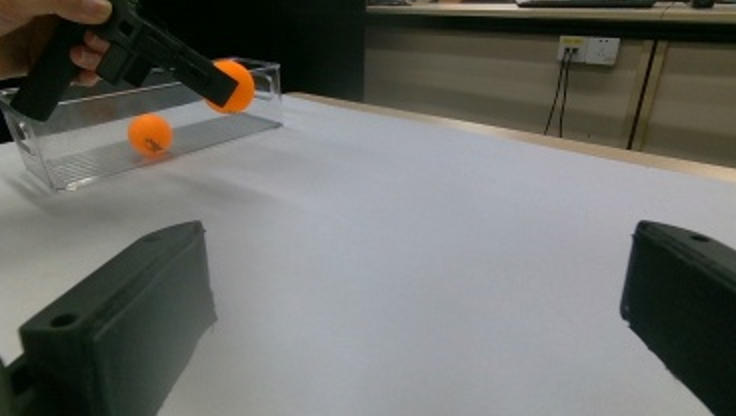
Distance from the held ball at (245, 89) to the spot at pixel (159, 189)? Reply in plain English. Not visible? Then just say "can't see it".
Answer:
Estimated: 125 mm.
